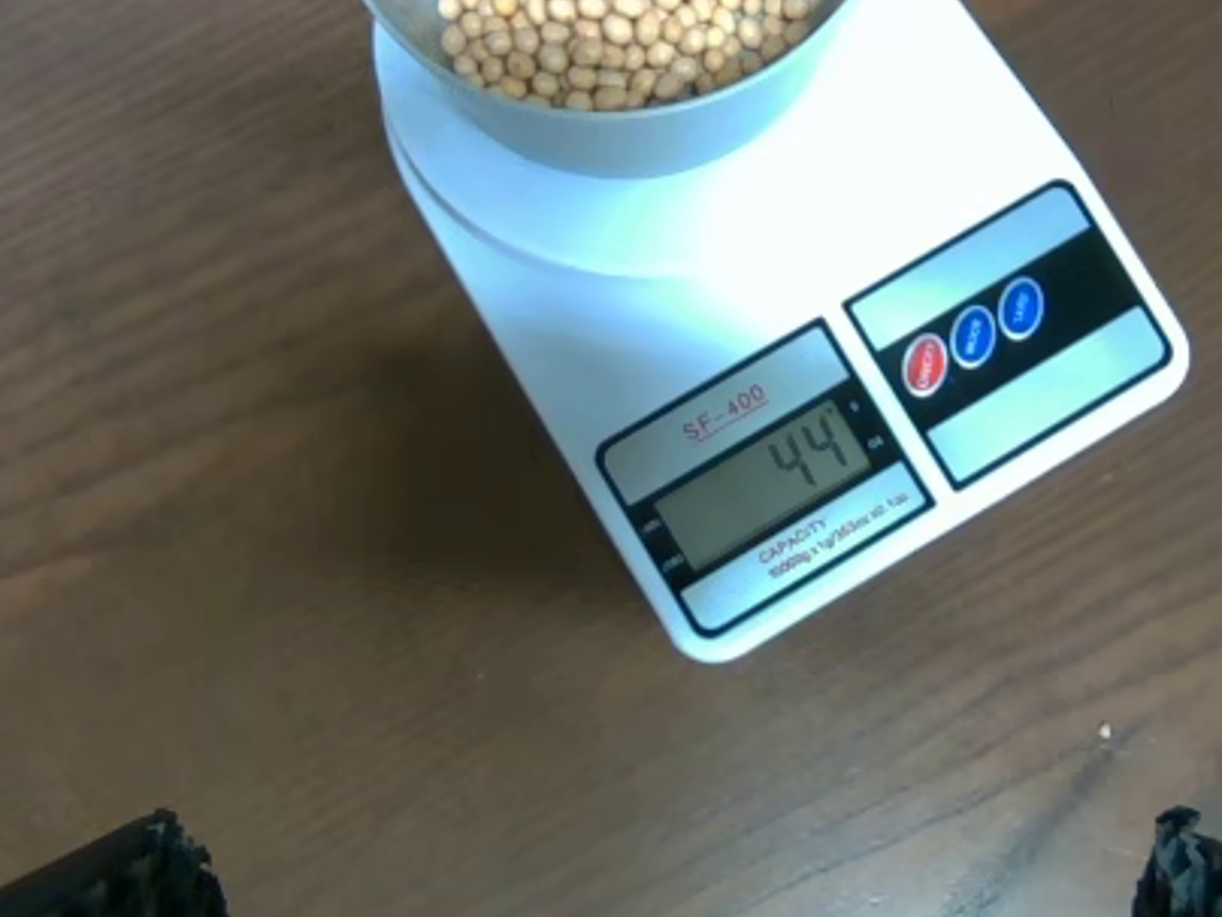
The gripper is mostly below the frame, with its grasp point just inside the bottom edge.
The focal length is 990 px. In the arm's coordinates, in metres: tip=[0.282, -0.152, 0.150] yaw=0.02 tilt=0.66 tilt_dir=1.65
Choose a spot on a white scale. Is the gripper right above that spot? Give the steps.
White scale: pixel (830, 328)
Where the gripper would land: (700, 802)
Error right in the picture ≈ 0.032 m
Error up in the picture ≈ 0.117 m
Picture right, in the arm's axes = (cos(yaw), sin(yaw)) = (cos(0.02), sin(0.02)) = (1.000, 0.020)
Picture up, in the arm's axes = (-sin(yaw), cos(yaw)) = (-0.020, 1.000)
Move = error right × picture right + error up × picture up = 0.032 × (1.000, 0.020) + 0.117 × (-0.020, 1.000) = (0.030, 0.118) m
Goal = tip + move = (0.282, -0.152) + (0.030, 0.118) = (0.312, -0.034) m
Length of the move = √(0.030² + 0.118²) = 0.122 m
Lined up (within 0.02 m)? 0.122 ≥ 0.02, so no
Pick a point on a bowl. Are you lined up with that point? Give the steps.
Bowl: pixel (666, 137)
Where the gripper would land: (700, 802)
Error right in the picture ≈ -0.006 m
Error up in the picture ≈ 0.138 m
Picture right, in the arm's axes = (cos(yaw), sin(yaw)) = (cos(0.02), sin(0.02)) = (1.000, 0.020)
Picture up, in the arm's axes = (-sin(yaw), cos(yaw)) = (-0.020, 1.000)
Move = error right × picture right + error up × picture up = -0.006 × (1.000, 0.020) + 0.138 × (-0.020, 1.000) = (-0.009, 0.138) m
Goal = tip + move = (0.282, -0.152) + (-0.009, 0.138) = (0.273, -0.014) m
Length of the move = √((-0.009)² + 0.138²) = 0.138 m
Lined up (within 0.02 m)? 0.138 ≥ 0.02, so no
